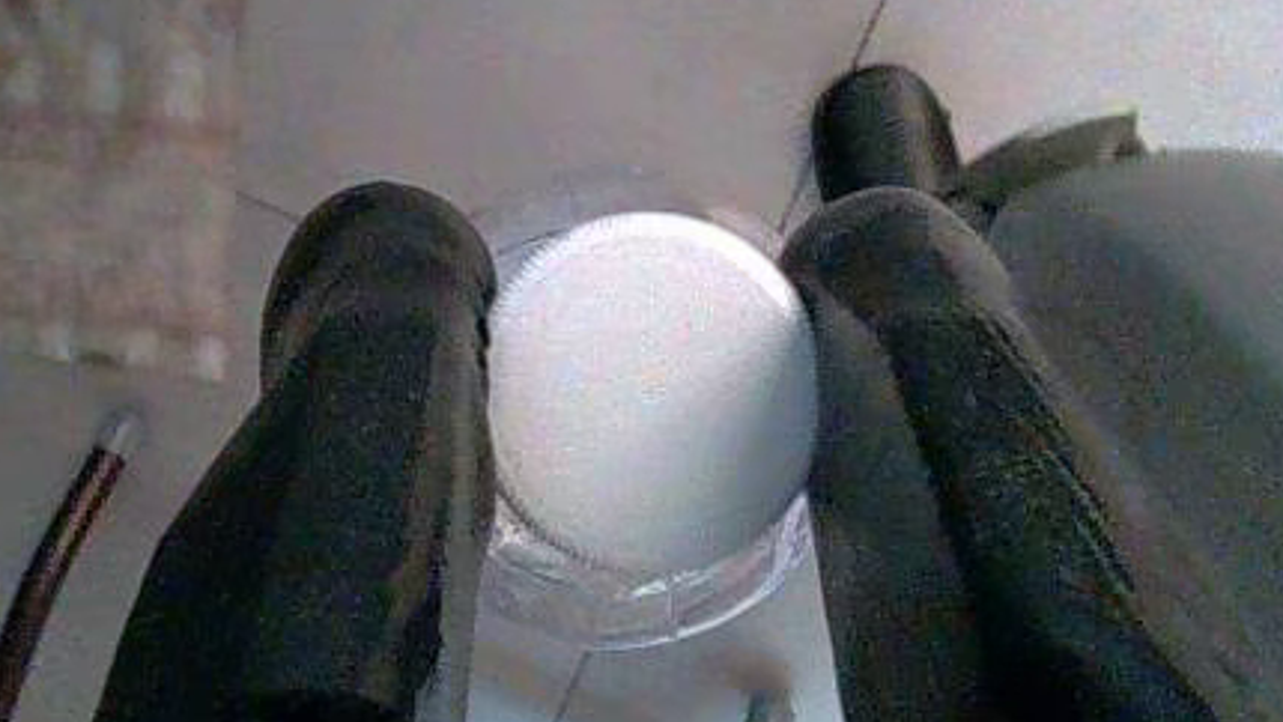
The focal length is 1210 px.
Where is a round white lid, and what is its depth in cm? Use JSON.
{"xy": [642, 395], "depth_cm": 9.2}
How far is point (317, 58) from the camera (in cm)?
64.2
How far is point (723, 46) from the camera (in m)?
0.604
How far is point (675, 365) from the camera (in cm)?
9.2
